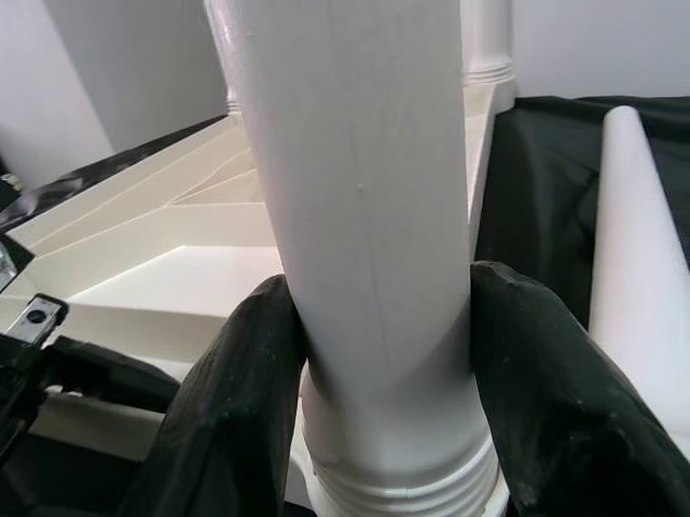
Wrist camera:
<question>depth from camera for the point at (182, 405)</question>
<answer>6.2 centimetres</answer>
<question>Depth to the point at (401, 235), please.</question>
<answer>6.9 centimetres</answer>
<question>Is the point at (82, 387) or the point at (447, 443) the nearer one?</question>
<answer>The point at (447, 443)</answer>
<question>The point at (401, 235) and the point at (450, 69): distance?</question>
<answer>2.6 centimetres</answer>
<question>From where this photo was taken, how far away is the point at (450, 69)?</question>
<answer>6.6 centimetres</answer>
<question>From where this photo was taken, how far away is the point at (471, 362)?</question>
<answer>8.4 centimetres</answer>
